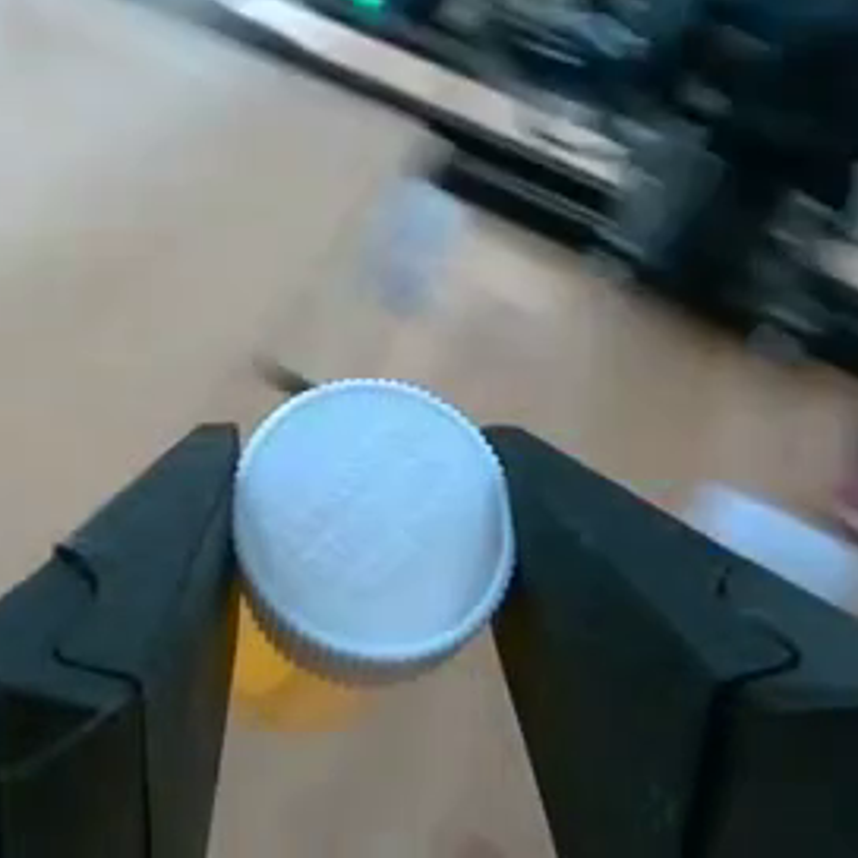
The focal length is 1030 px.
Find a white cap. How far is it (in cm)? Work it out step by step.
Location: (367, 525)
Opposite edges: (368, 379), (380, 669)
Apparent size = sqrt((380 - 368)^2 + (669 - 379)^2) = 290 px
Physical size: about 2.7 cm
Depth = focal length * physical size / apparent size = 1030 * 2.7 / 290 = 9.6 cm
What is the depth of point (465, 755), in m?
0.356
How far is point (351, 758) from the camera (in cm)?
34.6
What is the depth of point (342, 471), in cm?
9.4
